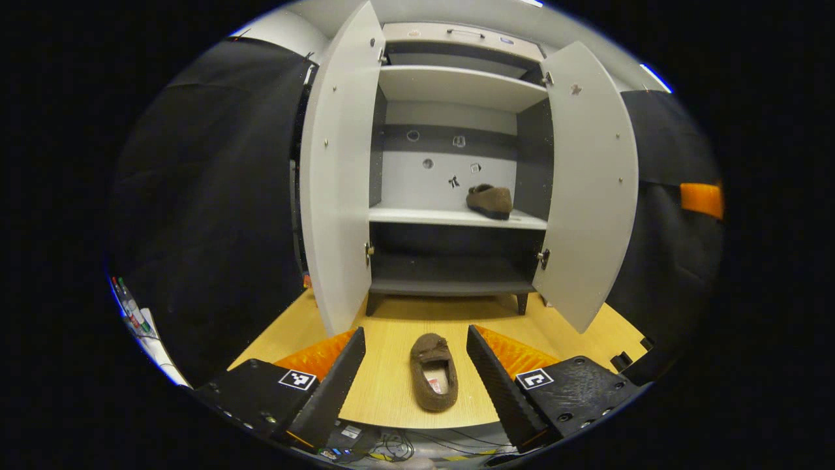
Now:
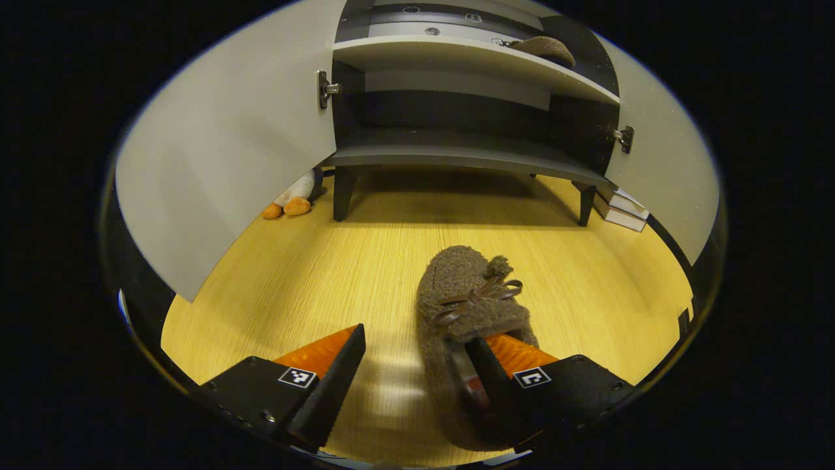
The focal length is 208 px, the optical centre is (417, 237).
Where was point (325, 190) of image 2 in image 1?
hidden
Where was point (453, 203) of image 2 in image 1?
[436, 308]
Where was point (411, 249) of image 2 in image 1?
[410, 335]
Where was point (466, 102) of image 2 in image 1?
[449, 234]
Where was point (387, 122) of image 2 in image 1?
[396, 248]
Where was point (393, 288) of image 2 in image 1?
[400, 354]
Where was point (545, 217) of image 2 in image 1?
[495, 311]
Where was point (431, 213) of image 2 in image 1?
[422, 314]
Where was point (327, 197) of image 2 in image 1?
hidden
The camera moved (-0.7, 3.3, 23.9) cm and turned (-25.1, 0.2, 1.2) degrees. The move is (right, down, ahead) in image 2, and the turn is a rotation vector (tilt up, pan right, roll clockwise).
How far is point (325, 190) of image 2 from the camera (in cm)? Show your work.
In image 1: hidden, so can't triangulate
Estimated depth ~ 37.9 cm
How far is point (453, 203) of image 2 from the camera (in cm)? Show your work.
In image 1: (436, 308)
Lens distortion: too large to triangulate
Estimated depth ~ 34.5 cm
